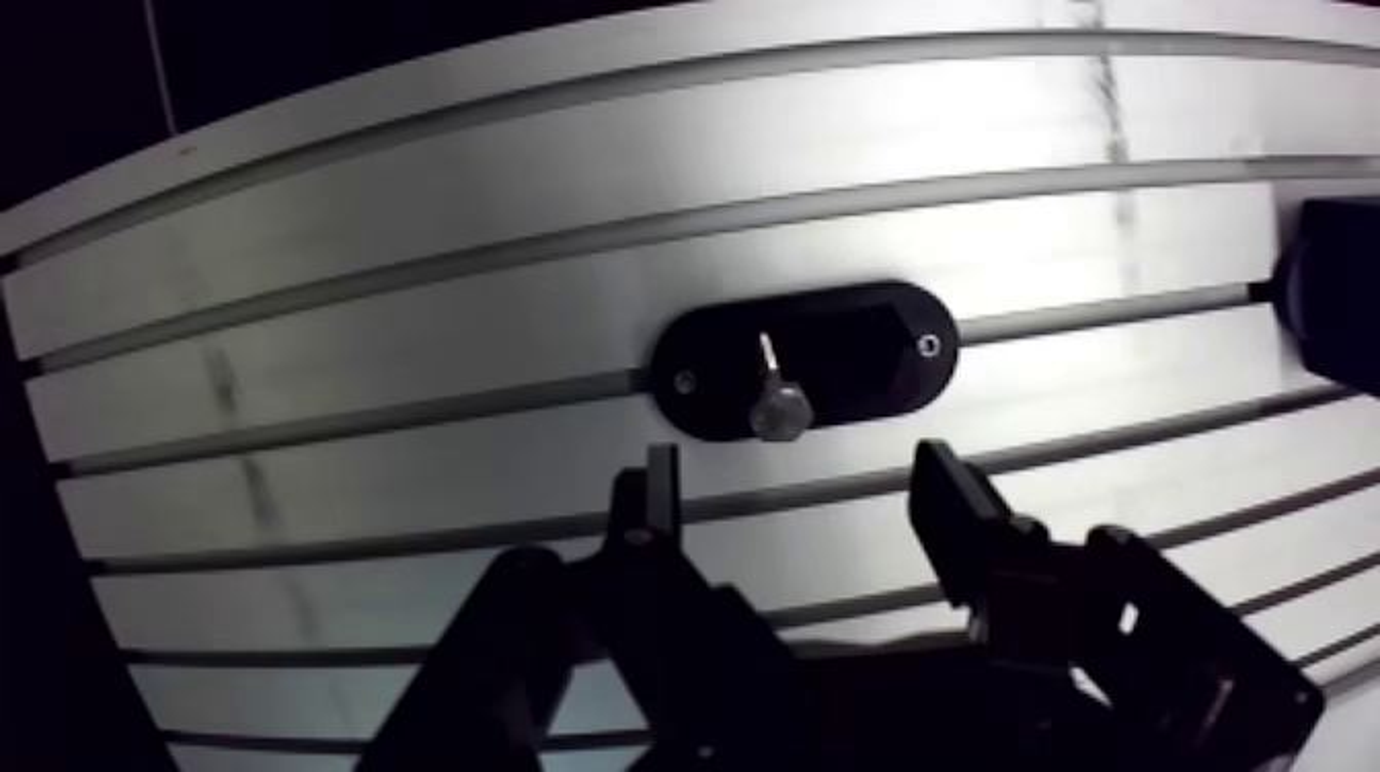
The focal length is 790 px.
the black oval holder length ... 4.2 inches
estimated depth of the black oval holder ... 9.8 inches
